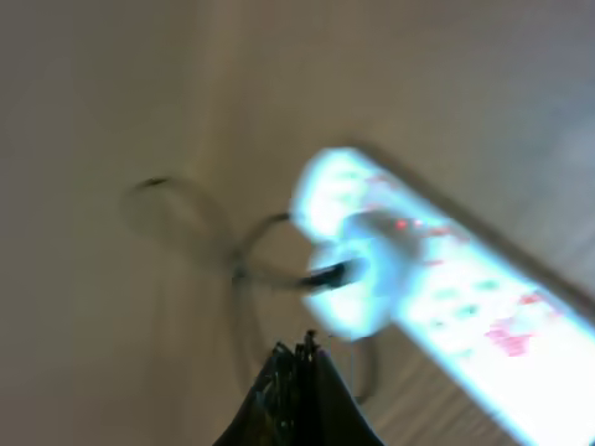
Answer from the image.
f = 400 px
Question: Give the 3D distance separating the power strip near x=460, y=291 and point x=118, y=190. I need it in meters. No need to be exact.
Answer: Approx. 0.43 meters.

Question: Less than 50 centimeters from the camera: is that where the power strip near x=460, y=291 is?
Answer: Yes.

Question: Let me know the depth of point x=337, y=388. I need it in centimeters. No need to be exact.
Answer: Approx. 7 centimeters.

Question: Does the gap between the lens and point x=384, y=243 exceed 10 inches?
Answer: No.

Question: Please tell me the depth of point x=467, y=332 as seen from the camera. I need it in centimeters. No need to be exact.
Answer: Approx. 21 centimeters.

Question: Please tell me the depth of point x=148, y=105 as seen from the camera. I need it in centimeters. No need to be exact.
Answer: Approx. 46 centimeters.

